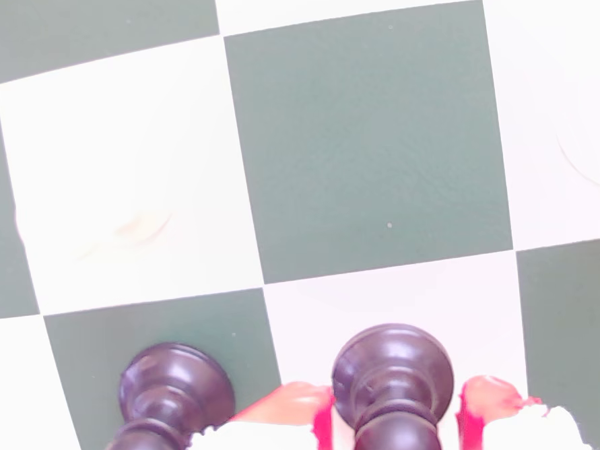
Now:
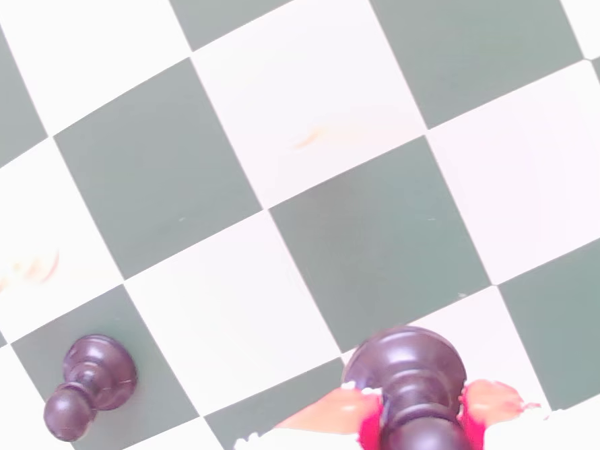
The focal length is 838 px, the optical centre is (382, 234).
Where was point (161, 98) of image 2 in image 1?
[429, 41]
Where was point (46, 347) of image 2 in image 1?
[99, 338]
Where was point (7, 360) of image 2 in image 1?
[31, 335]
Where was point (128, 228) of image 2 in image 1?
[302, 211]
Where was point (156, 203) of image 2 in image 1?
[360, 190]
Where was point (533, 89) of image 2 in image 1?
out of view
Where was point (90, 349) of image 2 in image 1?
[175, 367]
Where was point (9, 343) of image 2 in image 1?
[42, 315]
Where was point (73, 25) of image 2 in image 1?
out of view
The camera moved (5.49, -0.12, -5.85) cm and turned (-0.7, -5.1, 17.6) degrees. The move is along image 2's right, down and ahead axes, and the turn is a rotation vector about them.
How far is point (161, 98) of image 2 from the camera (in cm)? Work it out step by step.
In image 1: (429, 41)
Lens distortion: too large to triangulate
Depth: about 17.1 cm
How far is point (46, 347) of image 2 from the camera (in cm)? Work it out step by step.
In image 1: (99, 338)
Lens distortion: too large to triangulate
Depth: about 18.7 cm
